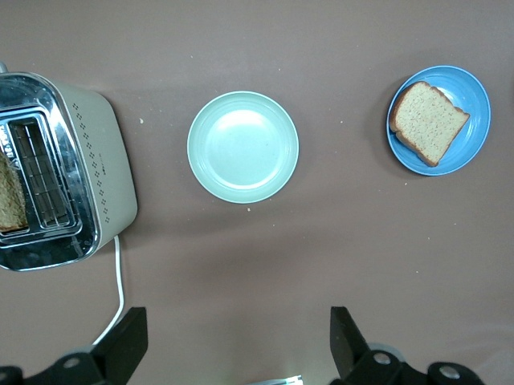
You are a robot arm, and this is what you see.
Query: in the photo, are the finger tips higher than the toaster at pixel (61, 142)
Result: no
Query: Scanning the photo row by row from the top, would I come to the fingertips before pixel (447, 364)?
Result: yes
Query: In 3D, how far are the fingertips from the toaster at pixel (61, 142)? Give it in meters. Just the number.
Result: 0.35
